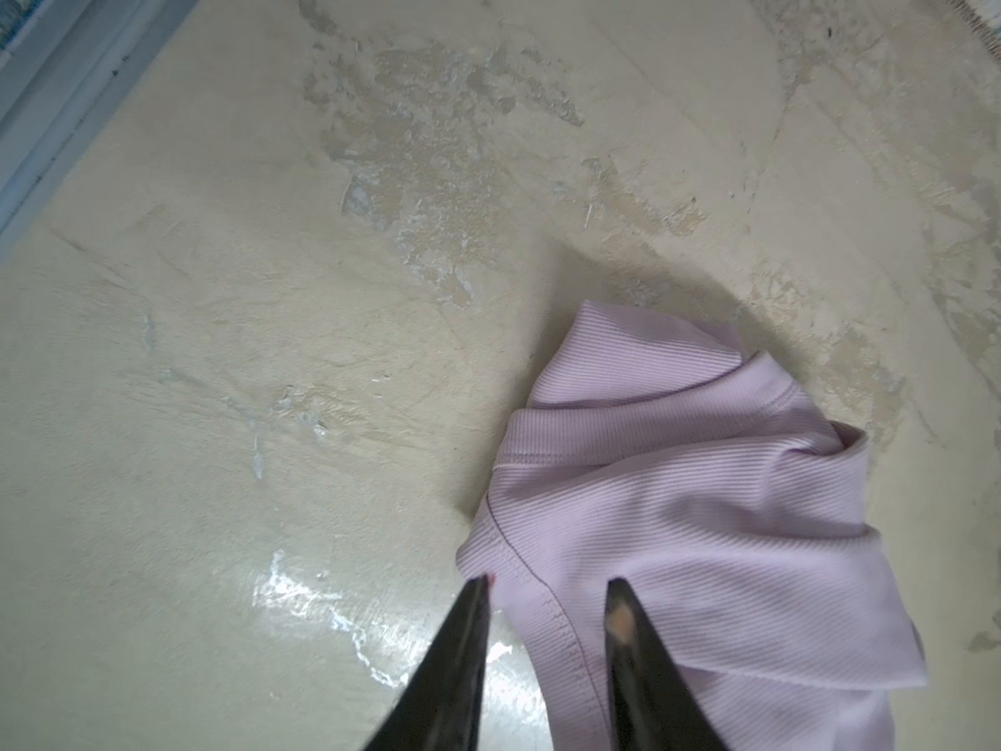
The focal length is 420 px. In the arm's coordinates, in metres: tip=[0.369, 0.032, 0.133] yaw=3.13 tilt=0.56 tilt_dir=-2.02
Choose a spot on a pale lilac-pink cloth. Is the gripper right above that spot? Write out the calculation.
Pale lilac-pink cloth: pixel (677, 475)
Going straight down, the gripper lands at: (489, 496)
Gap right in the image ~ 0.070 m
Gap up in the image ~ 0.011 m
Image right, in the arm's axes = (cos(yaw), sin(yaw)) = (cos(3.13), sin(3.13)) = (-1.000, 0.012)
Image up, in the arm's axes = (-sin(yaw), cos(yaw)) = (-0.012, -1.000)
Move = gap right * image right + gap up * image up = 0.070 * (-1.000, 0.012) + 0.011 * (-0.012, -1.000) = (-0.070, -0.010) m
Goal = tip + move = (0.369, 0.032) + (-0.070, -0.010) = (0.299, 0.022) m
Length of the move = sqrt((-0.070)**2 + (-0.010)**2) = 0.071 m
Lined up (within 0.02 m)? 0.071 >= 0.02, so no
